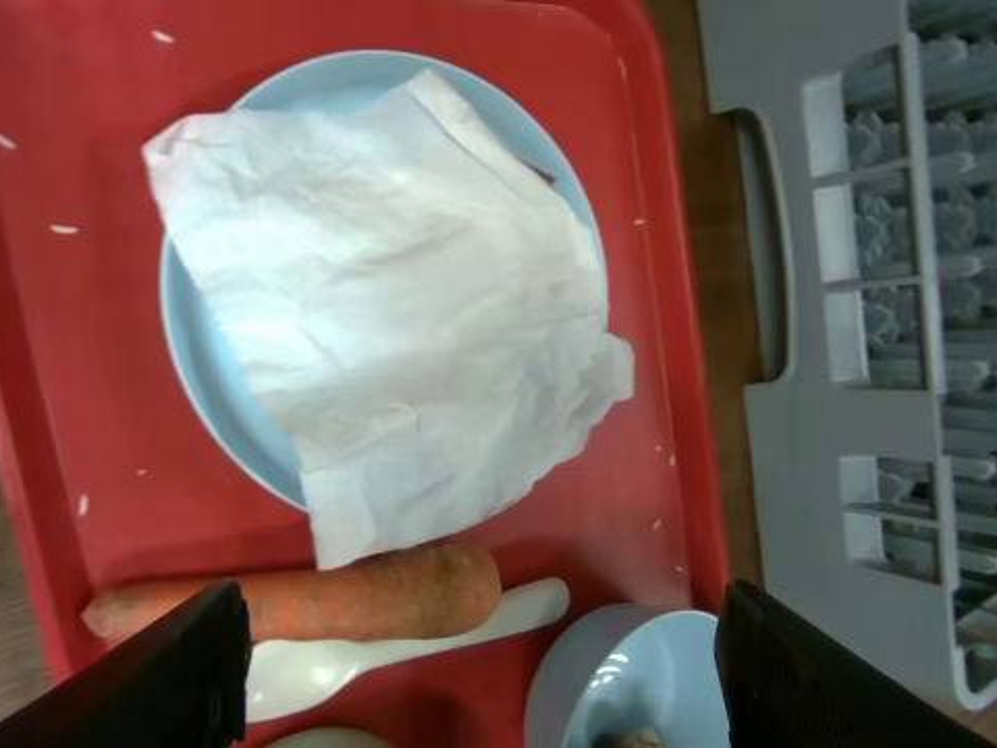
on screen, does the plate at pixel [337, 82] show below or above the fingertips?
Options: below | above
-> above
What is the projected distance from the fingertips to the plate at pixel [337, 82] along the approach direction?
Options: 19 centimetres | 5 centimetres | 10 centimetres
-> 19 centimetres
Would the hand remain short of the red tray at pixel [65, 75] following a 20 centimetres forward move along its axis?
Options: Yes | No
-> No
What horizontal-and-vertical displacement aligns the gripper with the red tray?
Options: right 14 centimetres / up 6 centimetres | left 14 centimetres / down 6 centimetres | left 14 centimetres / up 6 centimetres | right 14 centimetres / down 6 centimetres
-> left 14 centimetres / up 6 centimetres
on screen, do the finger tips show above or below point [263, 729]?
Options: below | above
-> above
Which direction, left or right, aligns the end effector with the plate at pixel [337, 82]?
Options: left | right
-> left
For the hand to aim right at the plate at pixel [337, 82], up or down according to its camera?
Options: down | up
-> up
